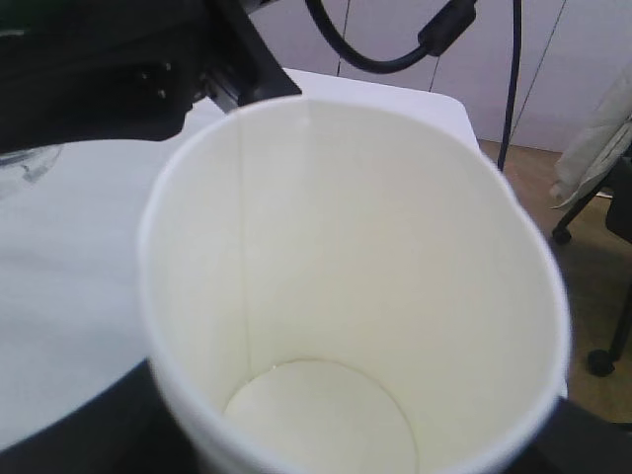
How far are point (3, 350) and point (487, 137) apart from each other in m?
2.01

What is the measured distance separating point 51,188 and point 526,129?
1.99 meters

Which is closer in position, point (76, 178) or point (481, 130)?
point (76, 178)

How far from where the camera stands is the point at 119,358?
217mm

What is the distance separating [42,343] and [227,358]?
141 mm

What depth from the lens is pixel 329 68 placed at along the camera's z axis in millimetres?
1937

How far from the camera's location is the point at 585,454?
6.4 centimetres

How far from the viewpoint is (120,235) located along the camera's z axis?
28.4 cm

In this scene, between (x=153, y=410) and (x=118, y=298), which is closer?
(x=153, y=410)

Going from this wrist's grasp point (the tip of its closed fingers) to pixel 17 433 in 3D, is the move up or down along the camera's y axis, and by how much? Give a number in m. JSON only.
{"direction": "down", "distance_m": 0.049}

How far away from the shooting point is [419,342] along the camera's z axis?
118 millimetres

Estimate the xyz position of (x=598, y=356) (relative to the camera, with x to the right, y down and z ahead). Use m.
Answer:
(0.688, 0.331, 1.193)

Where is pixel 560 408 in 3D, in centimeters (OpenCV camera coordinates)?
(3.7, 2.9, 7.5)

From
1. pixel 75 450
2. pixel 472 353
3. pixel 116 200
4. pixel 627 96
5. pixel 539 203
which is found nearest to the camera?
pixel 75 450

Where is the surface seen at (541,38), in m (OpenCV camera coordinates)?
(0.814, -0.660, 1.769)

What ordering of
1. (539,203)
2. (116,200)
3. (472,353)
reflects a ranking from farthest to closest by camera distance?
(539,203) > (116,200) > (472,353)

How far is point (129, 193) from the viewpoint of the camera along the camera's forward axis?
0.32 metres

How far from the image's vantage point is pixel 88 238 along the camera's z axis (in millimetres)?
279

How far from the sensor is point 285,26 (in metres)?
1.86

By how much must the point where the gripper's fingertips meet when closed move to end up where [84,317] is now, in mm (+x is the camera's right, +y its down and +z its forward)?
(-113, 14, 113)

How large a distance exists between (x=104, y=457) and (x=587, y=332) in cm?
144.7

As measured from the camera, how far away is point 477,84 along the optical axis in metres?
1.87

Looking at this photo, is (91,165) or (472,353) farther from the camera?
(91,165)

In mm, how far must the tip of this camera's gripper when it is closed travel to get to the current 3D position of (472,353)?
40

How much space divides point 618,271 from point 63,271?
163.5cm

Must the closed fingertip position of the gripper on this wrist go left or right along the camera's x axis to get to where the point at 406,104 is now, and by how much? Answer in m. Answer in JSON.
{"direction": "right", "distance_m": 0.089}

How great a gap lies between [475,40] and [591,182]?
0.68m
